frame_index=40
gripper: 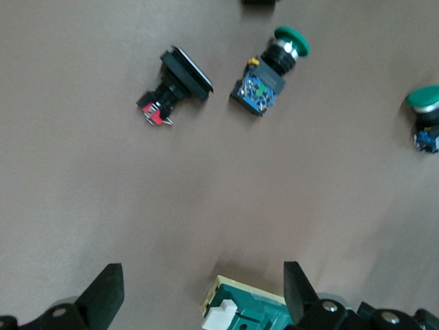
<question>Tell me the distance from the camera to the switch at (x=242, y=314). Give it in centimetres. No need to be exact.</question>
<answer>27</answer>
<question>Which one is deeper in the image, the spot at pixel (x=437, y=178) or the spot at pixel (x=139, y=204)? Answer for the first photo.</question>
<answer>spot at pixel (x=437, y=178)</answer>
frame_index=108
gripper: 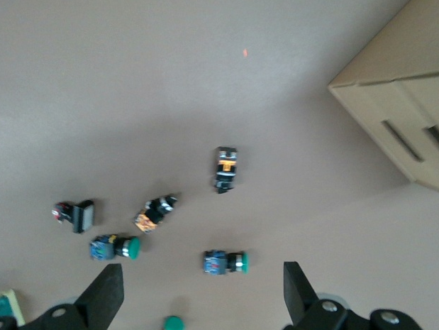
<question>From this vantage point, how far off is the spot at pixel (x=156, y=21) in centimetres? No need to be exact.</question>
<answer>42</answer>
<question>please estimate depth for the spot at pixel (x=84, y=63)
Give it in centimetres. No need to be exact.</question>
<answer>43</answer>
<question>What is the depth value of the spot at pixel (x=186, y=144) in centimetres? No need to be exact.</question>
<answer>46</answer>
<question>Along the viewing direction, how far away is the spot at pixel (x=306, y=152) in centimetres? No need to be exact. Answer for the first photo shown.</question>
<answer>30</answer>
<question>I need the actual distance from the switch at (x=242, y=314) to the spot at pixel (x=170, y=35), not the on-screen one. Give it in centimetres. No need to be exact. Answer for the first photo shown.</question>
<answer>28</answer>
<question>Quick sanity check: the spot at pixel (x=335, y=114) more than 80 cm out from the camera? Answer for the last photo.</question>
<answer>No</answer>
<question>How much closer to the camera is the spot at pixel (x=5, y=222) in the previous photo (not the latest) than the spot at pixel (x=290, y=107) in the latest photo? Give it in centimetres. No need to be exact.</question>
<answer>21</answer>
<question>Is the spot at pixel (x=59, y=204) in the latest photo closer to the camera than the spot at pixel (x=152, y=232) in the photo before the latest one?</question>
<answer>No</answer>
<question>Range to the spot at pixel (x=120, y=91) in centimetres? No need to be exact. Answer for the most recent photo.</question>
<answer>44</answer>
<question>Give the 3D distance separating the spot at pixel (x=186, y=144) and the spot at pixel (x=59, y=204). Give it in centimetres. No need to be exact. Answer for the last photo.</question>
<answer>24</answer>
